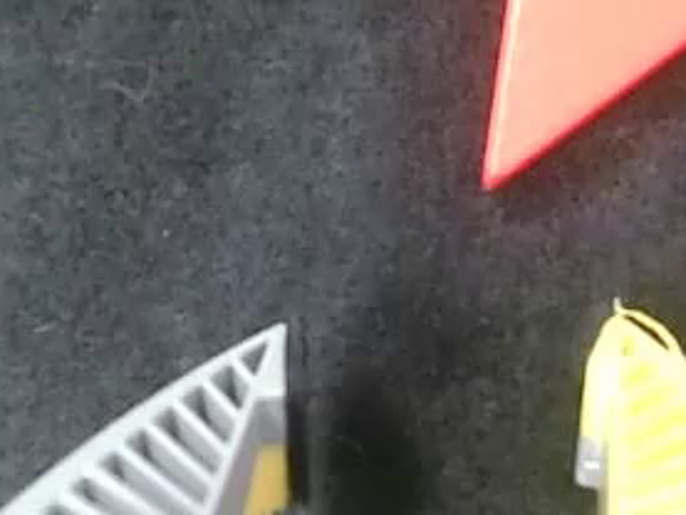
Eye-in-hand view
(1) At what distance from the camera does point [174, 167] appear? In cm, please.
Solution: 14.3 centimetres
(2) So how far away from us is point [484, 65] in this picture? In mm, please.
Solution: 138 millimetres
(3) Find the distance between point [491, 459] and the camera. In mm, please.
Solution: 138 millimetres
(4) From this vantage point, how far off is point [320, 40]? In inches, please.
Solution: 5.6 inches
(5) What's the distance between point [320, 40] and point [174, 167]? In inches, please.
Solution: 1.0 inches
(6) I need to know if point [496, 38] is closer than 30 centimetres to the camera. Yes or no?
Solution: Yes
